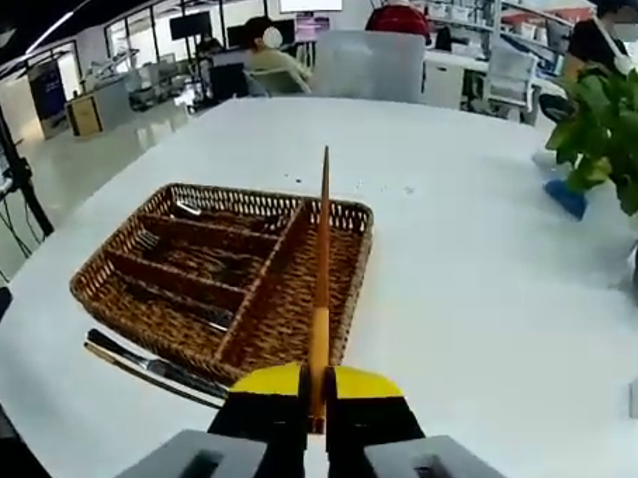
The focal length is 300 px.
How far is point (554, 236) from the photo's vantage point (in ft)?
1.30

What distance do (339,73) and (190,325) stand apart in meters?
1.12

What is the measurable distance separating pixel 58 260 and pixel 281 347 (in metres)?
0.47

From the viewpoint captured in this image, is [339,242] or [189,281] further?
[339,242]

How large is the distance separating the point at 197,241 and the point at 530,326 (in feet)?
1.49

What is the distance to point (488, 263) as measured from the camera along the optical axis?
0.36 metres

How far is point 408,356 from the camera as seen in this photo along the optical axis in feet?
0.91

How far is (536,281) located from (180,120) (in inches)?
172.58

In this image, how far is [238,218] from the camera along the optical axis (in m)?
0.45

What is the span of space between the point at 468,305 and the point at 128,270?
446 mm

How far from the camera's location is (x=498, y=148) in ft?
2.15

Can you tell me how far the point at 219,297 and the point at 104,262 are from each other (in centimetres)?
20.9

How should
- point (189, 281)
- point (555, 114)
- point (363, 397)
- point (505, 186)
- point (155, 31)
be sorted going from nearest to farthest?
point (363, 397), point (189, 281), point (505, 186), point (555, 114), point (155, 31)

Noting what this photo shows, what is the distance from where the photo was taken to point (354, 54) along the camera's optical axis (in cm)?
102.2

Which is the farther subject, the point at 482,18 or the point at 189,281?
the point at 482,18

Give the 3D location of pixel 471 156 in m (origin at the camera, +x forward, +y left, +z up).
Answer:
(0.615, -0.359, 0.191)

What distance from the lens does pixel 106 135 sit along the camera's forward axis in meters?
3.66

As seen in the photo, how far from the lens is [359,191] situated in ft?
1.66

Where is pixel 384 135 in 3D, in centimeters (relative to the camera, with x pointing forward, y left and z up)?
(69.9, -16.4, 25.7)

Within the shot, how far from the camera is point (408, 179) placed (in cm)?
53.4

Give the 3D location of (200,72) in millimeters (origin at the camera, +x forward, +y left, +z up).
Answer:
(4038, 1939, 2729)

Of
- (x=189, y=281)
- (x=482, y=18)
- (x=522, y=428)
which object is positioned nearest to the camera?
(x=522, y=428)

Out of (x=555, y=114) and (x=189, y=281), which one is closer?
(x=189, y=281)
